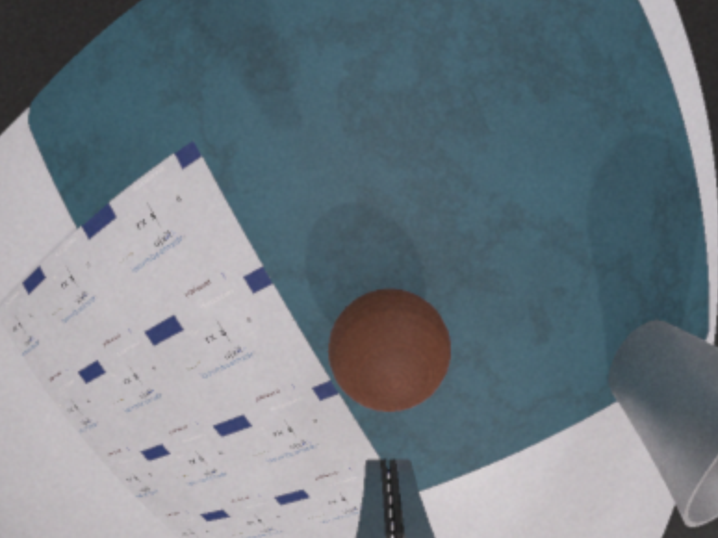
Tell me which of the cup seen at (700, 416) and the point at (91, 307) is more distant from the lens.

The point at (91, 307)

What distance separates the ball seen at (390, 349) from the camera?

Approx. 14.8 cm

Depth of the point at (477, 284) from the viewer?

Approx. 19.8 cm

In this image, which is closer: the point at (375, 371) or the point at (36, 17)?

The point at (375, 371)

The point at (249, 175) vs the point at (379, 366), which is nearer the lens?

The point at (379, 366)

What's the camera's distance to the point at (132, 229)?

Approx. 18.6 cm

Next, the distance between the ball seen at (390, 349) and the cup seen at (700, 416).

Approx. 15.6 cm

